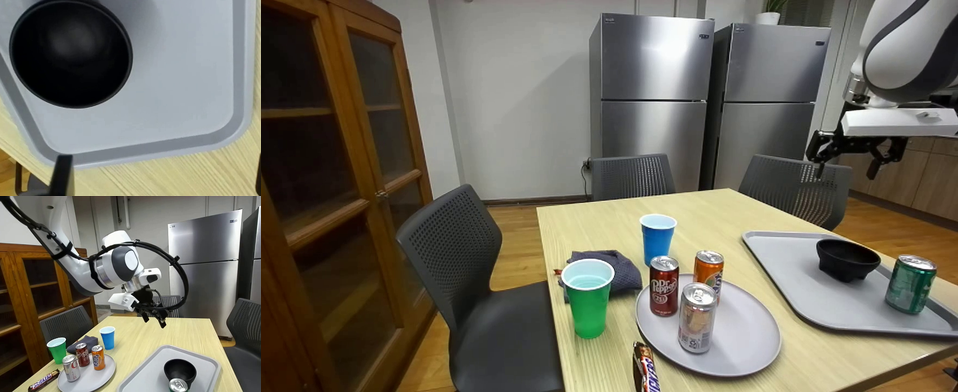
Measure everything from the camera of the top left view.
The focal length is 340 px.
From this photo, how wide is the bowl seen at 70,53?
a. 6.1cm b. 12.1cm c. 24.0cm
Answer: b.
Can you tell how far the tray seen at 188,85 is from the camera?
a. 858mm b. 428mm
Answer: b.
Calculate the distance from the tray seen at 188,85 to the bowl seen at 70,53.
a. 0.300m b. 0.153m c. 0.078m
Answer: b.
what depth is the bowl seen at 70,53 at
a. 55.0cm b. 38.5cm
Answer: b.
